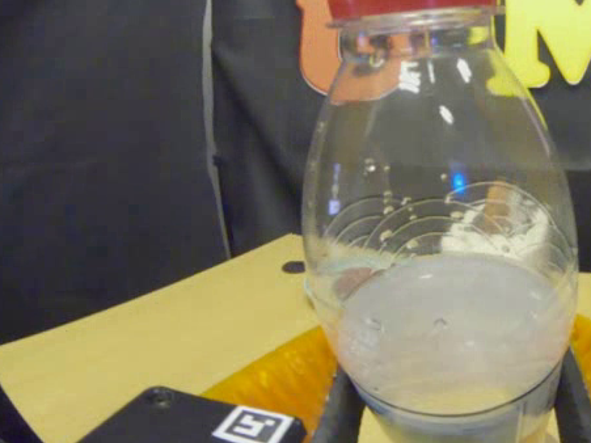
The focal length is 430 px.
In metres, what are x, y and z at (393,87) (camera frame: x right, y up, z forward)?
(0.018, 0.030, 0.079)

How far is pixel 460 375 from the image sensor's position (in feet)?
0.301

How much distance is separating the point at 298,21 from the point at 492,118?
3.435 feet

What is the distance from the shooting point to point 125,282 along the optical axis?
1.062 metres

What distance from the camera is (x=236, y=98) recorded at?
1110mm

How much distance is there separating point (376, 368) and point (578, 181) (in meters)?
0.706

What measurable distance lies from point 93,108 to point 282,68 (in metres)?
0.504

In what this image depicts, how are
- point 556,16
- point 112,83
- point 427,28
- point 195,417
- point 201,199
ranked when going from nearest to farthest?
point 427,28 < point 195,417 < point 556,16 < point 112,83 < point 201,199

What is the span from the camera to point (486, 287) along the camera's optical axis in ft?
0.273

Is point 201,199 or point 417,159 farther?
point 201,199

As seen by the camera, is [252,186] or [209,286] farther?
[252,186]

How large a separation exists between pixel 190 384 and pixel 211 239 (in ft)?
2.357

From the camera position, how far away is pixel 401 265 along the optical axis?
8.7 centimetres

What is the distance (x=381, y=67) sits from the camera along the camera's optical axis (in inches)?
3.12

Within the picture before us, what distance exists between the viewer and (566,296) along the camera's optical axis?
8.7 centimetres

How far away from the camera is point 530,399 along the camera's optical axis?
0.308ft

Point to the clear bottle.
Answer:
(439, 210)

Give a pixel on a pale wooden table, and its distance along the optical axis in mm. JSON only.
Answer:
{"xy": [129, 340], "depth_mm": 657}

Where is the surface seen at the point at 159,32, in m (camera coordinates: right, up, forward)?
(-0.418, 0.545, 1.042)
